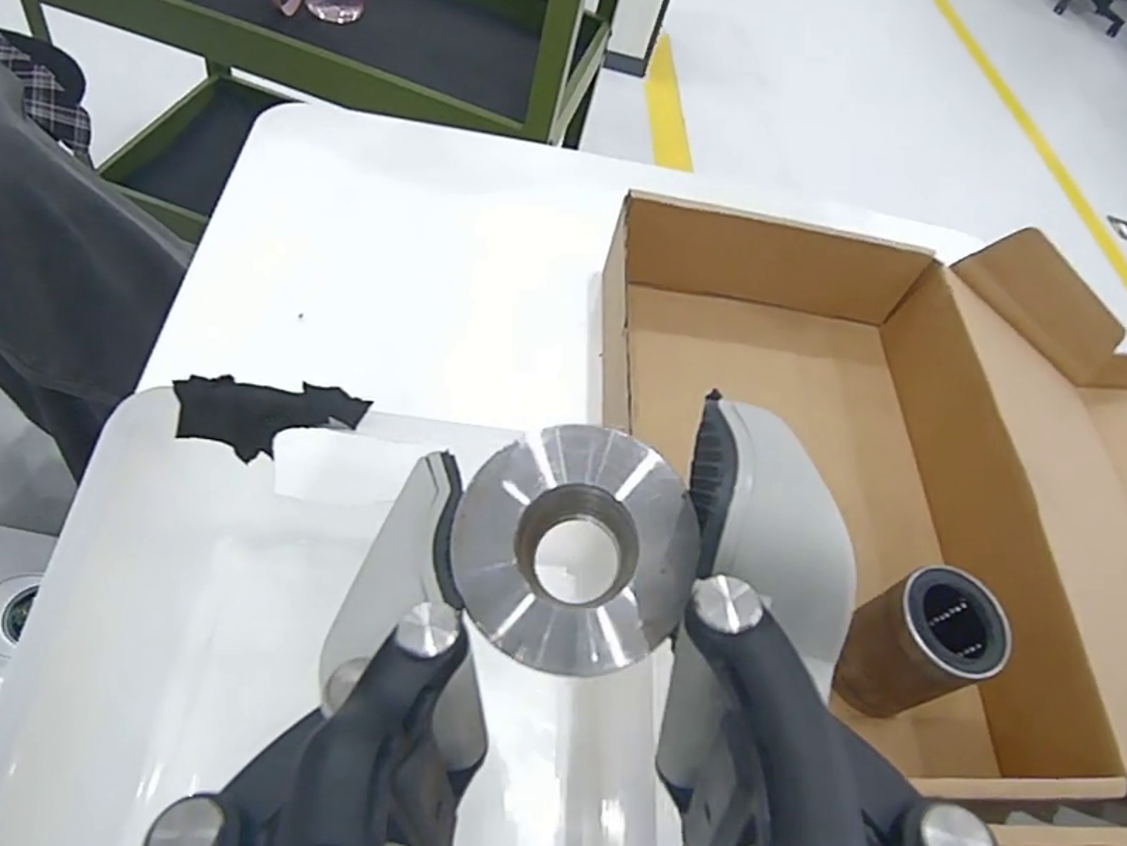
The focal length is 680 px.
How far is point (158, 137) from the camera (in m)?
1.032
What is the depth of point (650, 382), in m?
0.410
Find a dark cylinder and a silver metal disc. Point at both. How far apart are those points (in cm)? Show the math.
Dark cylinder: pixel (909, 656), depth ≈ 28.4 cm
Silver metal disc: pixel (571, 470), depth ≈ 11.6 cm
Offset across the image ≈ 15.9 cm
Depth offset = 28.4 - 11.6 = 16.8 cm
Distance = √(offset across the image² + depth offset²) = √(15.9² + 16.8²) = 23.1 cm
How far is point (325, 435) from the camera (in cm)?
25.0
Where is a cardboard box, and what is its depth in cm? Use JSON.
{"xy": [978, 424], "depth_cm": 38.3}
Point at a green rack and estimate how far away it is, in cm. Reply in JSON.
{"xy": [452, 42], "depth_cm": 89.3}
